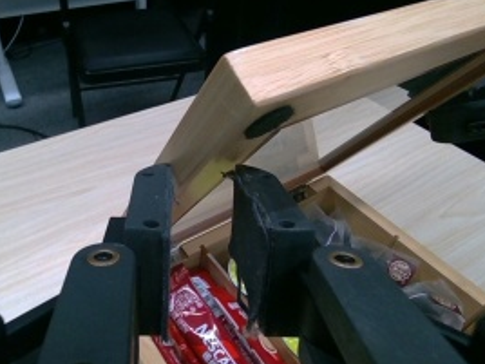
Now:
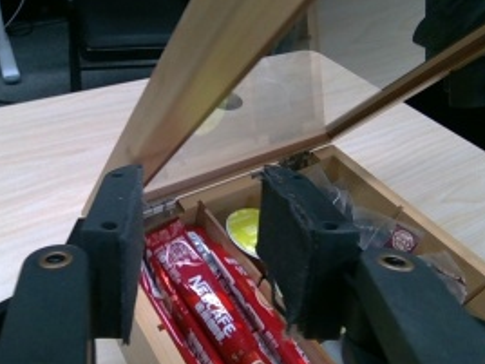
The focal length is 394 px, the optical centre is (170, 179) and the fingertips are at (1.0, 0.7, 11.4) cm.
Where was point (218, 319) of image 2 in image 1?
out of view
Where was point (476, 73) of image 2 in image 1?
[453, 112]
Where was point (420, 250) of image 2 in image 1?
[418, 279]
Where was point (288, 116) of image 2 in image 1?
[283, 153]
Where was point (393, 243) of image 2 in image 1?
[391, 273]
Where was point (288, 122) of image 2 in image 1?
[283, 158]
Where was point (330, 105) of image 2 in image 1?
[322, 141]
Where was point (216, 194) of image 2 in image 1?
[217, 237]
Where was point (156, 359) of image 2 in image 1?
out of view
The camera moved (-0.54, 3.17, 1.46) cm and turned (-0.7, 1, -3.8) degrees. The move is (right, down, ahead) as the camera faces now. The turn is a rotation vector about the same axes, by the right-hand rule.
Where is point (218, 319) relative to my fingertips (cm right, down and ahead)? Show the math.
Same point in image 1: out of view, so can't triangulate
Depth by eye ≈ 21.0 cm
Right of the camera = (x - centre x) * depth / focal length = (218 - 170) * 21.0 / 394 = 2.6 cm
Down from the camera = (y - centre y) * depth / focal length = (319 - 179) * 21.0 / 394 = 7.5 cm
Offset = (right, down, depth) - fingertips = (2.6, 7.5, 21.0) - (1.0, 0.7, 11.4) = (1.6, 6.8, 9.6) cm
Between the fingers? no
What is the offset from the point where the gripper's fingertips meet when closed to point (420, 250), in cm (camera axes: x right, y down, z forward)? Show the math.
Same point in image 1: (418, 279)
Lens distortion: small
With the camera's turn undone = (418, 279) rotated by (0.7, -1, 3.8) degrees = (401, 289)
Shift in y = 289 - 250 = 39 px
Pixels from centre = 289 - 179 = 110 px
Depth = (focal length * move down - pixels from centre * move ahead) / shift = (394 * 3.17 - 110 * 1.46) / 39 = (1248.98 - 160.6) / 39 = 1088.38 / 39 = 27.9 cm
Right of the camera ≈ 17.9 cm
Down from the camera ≈ 5.1 cm
Offset = (right, down, depth) - fingertips = (17.9, 5.1, 27.9) - (1.0, 0.7, 11.4) = (16.9, 4.4, 16.5) cm
Between the fingers? no
